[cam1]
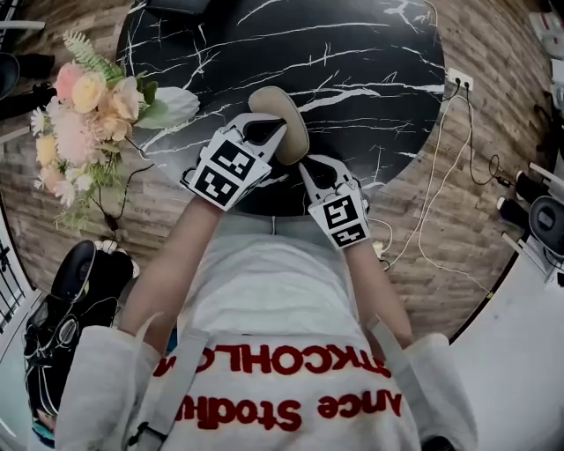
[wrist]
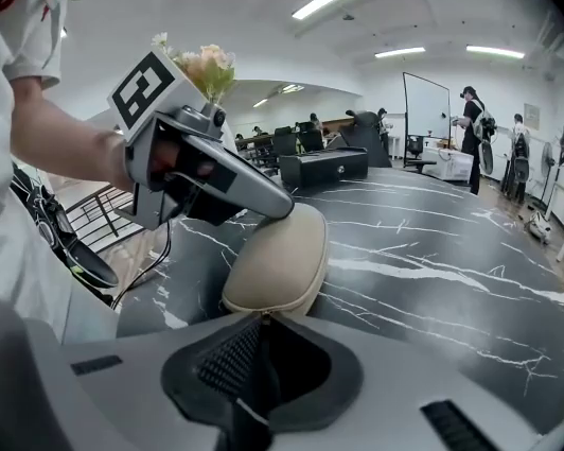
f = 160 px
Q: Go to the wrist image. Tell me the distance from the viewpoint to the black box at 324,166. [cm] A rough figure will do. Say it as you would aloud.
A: Forty-one centimetres.
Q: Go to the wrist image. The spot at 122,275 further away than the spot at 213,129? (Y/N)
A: Y.
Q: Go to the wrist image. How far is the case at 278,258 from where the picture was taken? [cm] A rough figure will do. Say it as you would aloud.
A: Twelve centimetres.
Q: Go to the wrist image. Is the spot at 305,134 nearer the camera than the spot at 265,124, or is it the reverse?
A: The spot at 305,134.
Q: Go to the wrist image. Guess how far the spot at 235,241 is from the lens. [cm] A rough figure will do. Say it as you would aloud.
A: Twenty-four centimetres.
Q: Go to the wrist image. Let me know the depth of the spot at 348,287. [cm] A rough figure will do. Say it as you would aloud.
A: Fifteen centimetres.
